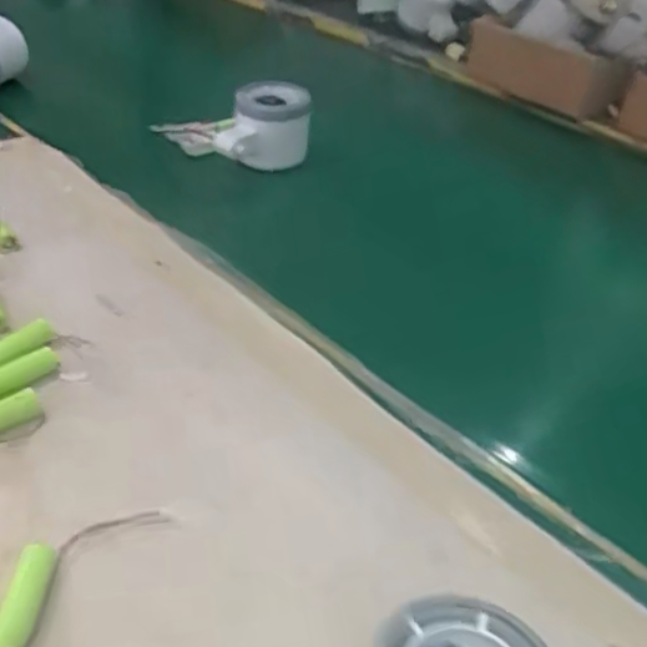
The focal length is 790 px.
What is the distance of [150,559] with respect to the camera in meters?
0.32

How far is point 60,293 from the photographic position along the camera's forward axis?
0.47 m

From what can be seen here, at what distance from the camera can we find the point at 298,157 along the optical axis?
649mm

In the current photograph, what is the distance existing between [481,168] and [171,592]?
605 mm

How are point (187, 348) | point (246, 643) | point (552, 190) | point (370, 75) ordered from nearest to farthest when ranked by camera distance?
point (246, 643) → point (187, 348) → point (552, 190) → point (370, 75)

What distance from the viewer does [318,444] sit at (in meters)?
0.38

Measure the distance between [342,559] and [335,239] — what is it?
564 millimetres

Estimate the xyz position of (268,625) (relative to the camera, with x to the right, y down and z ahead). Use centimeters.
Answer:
(-2.1, 11.7, 30.2)

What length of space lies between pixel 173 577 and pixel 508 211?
57.7cm

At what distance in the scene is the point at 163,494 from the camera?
0.35m

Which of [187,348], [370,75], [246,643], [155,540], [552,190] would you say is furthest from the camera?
[370,75]

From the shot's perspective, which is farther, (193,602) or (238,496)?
(238,496)

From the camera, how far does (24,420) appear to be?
0.38m

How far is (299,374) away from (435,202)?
17.57 inches

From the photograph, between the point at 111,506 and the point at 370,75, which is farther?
the point at 370,75

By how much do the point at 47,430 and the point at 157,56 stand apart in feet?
3.77

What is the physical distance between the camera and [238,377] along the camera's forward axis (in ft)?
1.39

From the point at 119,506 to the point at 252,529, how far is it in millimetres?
61

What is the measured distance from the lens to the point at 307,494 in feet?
1.17

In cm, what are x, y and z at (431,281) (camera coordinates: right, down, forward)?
(10.7, -4.2, 82.1)

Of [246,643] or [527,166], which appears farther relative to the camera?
[527,166]

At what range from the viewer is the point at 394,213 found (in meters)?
0.84

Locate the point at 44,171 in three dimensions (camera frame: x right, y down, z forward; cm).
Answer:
(-21.7, -11.9, 59.9)
